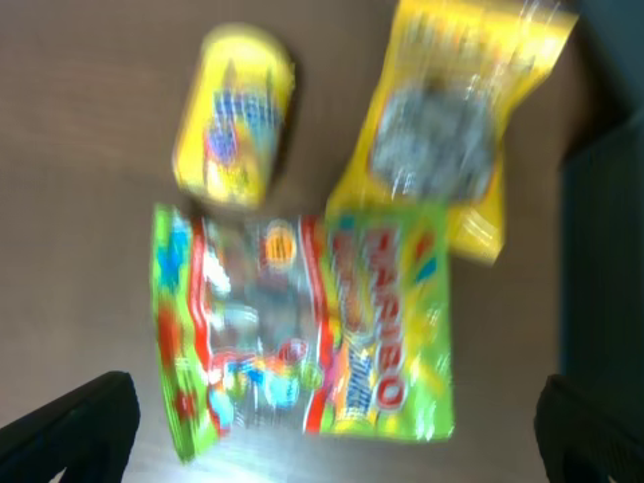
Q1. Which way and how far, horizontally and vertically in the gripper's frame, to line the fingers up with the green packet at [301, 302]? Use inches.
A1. left: 0.8in, down: 3.0in

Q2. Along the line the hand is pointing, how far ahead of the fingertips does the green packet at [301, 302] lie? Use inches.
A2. 5.9in

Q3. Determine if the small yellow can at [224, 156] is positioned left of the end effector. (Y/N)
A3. Y

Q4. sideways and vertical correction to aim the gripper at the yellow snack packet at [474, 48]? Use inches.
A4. right: 3.6in, up: 2.4in

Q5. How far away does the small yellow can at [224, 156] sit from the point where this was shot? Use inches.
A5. 9.6in

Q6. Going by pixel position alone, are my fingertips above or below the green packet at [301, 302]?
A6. below

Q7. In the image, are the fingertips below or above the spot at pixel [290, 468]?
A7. above

